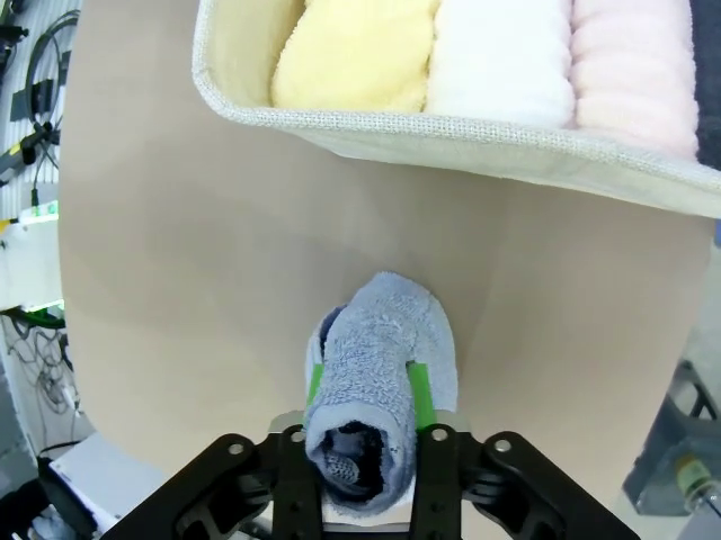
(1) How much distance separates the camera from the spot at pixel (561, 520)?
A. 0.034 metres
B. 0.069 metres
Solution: B
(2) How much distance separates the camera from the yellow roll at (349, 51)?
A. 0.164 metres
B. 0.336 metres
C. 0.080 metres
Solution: A
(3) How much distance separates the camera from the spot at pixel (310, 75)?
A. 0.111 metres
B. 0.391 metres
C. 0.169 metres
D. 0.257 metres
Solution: C
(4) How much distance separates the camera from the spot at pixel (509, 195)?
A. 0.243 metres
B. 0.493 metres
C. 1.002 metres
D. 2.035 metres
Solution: A
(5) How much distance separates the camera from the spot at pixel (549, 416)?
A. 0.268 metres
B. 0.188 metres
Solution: A
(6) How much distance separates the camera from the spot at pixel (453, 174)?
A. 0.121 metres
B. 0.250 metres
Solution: B
